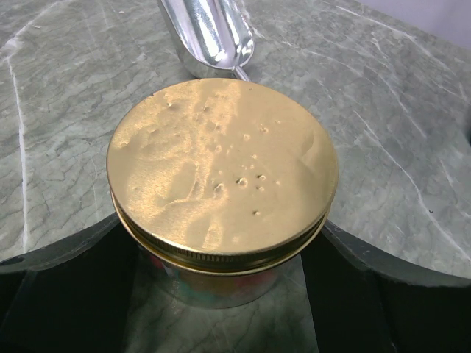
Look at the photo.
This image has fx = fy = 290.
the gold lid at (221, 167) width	76 mm
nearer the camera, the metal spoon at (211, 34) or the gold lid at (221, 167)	the gold lid
